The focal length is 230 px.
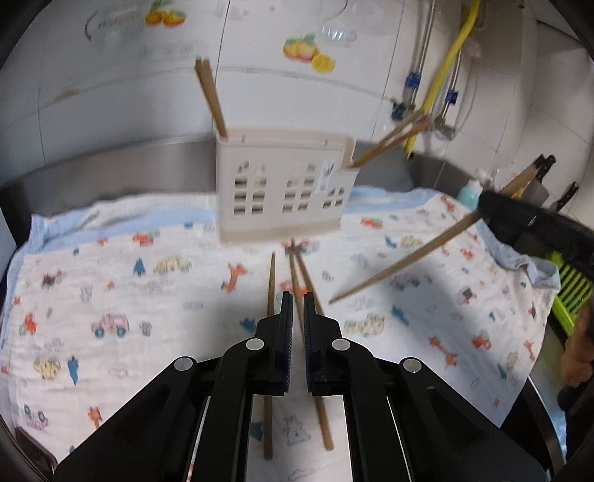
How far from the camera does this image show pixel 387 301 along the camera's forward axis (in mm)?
269

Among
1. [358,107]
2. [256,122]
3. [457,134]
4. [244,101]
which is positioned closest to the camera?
[244,101]

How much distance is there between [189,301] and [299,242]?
0.170 metres

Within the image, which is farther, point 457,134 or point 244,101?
point 457,134

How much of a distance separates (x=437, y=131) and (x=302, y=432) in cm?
63.5

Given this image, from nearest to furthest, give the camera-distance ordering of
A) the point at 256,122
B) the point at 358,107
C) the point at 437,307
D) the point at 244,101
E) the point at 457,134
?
1. the point at 437,307
2. the point at 244,101
3. the point at 256,122
4. the point at 358,107
5. the point at 457,134

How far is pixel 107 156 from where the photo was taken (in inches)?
9.59

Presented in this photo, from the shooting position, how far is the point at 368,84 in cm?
36.5

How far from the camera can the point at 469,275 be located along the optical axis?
0.339 metres

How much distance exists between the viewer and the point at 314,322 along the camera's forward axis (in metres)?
0.094

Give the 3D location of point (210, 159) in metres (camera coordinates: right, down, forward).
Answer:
(-0.135, -0.128, 0.327)

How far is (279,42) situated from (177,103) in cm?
18.5

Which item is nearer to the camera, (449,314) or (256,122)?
(449,314)

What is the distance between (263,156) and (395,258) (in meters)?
0.248

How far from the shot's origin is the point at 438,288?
0.302 meters

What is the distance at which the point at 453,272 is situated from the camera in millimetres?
337

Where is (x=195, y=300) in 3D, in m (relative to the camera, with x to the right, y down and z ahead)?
(-0.109, 0.064, 0.226)

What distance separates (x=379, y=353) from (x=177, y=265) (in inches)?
9.97

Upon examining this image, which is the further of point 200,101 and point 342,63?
point 342,63

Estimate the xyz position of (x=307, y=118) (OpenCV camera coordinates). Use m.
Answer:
(0.019, -0.221, 0.376)

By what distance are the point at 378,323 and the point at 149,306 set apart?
25.5cm

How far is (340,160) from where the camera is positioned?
0.275 m

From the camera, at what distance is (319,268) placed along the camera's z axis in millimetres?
296
